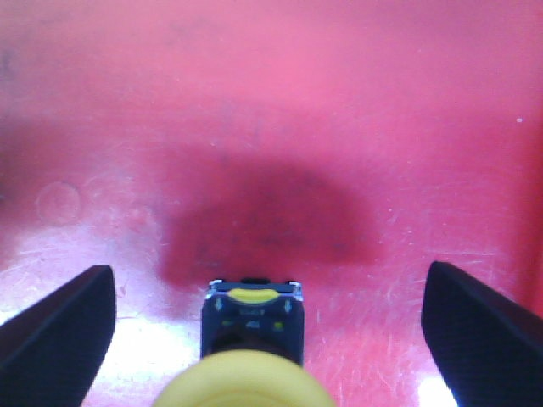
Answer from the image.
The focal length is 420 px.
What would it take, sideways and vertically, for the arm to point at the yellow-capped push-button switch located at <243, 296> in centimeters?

Left: 0.8 centimetres / down: 0.6 centimetres.

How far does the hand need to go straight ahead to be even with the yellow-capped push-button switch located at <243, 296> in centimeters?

0.7 centimetres.

